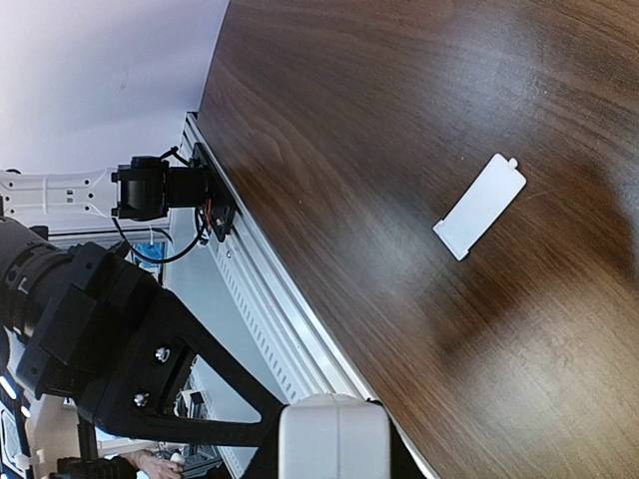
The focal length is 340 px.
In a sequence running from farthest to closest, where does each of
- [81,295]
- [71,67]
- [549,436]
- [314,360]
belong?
[71,67] → [314,360] → [549,436] → [81,295]

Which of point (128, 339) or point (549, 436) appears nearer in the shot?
point (128, 339)

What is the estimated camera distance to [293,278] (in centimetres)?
33.6

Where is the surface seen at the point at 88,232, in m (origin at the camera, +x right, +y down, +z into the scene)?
(-0.520, -0.012, 0.621)

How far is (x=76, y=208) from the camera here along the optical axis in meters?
0.353

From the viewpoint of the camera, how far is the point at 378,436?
65 mm

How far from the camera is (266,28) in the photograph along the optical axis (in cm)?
35.9

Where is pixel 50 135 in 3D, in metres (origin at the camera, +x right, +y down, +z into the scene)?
(-0.524, -0.195, 0.479)

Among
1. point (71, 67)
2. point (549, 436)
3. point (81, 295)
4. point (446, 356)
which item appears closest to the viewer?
point (81, 295)

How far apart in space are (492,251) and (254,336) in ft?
1.060

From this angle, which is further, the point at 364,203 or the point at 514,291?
the point at 364,203

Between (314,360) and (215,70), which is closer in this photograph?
(314,360)

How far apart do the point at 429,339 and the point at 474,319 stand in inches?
1.52

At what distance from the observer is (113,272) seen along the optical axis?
0.109 metres

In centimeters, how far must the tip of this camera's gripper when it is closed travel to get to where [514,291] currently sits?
12.8

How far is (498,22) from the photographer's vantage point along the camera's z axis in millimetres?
151

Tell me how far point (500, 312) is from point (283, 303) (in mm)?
235

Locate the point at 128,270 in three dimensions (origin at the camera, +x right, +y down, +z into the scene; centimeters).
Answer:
(-7.4, 1.3, 11.2)

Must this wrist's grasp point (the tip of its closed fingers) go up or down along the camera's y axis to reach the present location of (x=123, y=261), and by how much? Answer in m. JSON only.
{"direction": "up", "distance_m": 0.045}

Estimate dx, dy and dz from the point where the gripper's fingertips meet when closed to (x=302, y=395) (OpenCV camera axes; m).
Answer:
(-0.025, 0.114, 0.242)

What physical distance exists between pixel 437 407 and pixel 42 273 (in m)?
0.248

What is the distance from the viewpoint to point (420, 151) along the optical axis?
0.682 feet

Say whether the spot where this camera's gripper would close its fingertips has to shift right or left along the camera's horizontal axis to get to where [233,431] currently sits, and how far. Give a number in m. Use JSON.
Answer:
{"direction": "left", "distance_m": 0.038}

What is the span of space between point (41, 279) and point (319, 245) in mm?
222

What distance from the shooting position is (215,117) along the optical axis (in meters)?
0.493

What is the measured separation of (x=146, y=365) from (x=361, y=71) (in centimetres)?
24.2

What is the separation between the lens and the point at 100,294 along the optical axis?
0.340 feet
